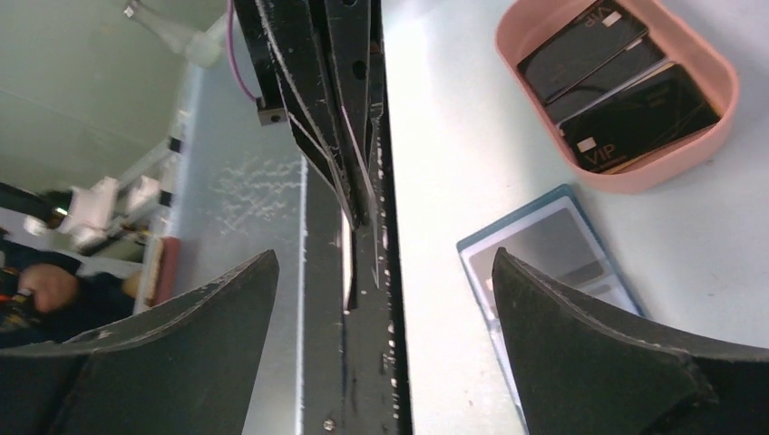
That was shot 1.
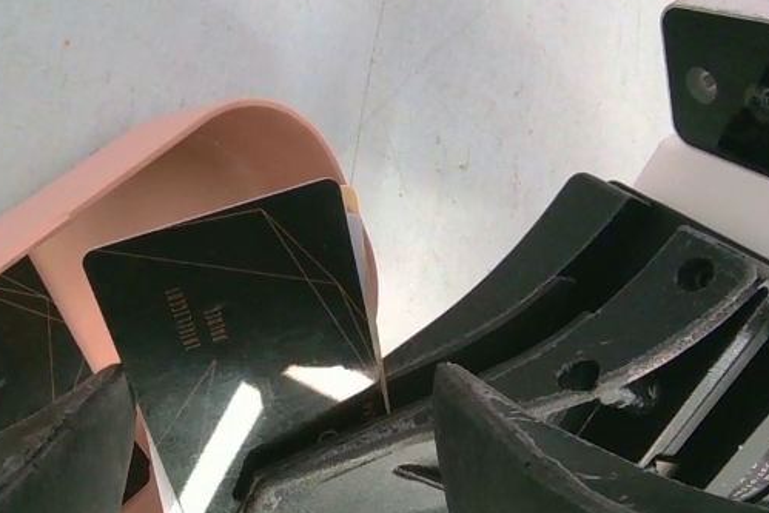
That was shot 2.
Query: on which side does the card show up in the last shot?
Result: Left
